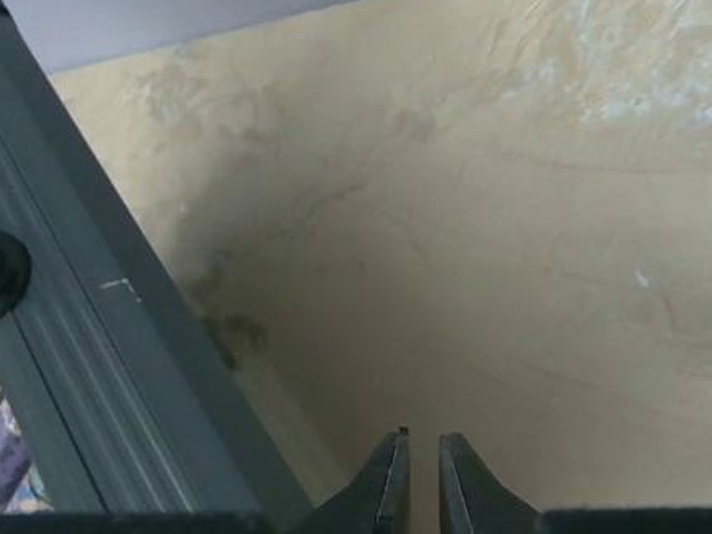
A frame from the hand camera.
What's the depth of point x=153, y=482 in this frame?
about 165 millimeters

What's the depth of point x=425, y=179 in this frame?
about 352 millimeters

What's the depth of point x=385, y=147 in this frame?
about 368 millimeters

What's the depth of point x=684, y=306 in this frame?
about 270 millimeters

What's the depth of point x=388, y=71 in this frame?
about 369 millimeters

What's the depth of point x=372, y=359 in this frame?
about 369 millimeters

